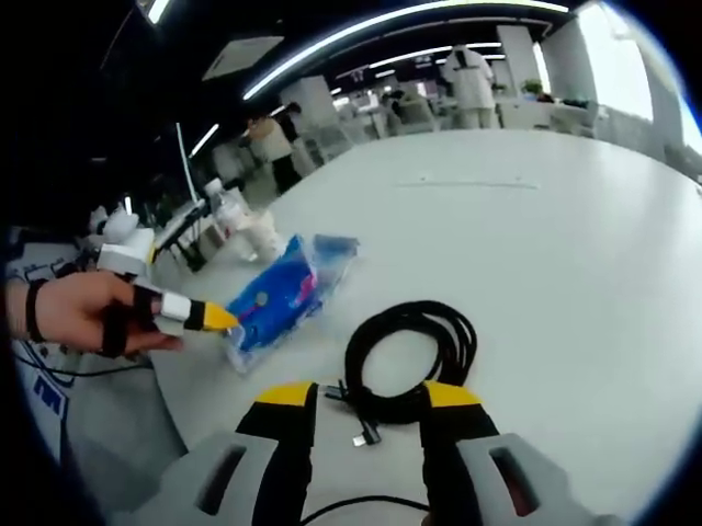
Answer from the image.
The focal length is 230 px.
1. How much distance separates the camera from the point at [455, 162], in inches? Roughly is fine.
19
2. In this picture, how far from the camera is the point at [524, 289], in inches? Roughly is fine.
7
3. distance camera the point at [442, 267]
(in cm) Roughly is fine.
24
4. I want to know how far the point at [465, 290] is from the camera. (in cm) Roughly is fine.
21
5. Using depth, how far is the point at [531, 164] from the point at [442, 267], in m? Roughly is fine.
0.39
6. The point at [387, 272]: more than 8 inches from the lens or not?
Yes
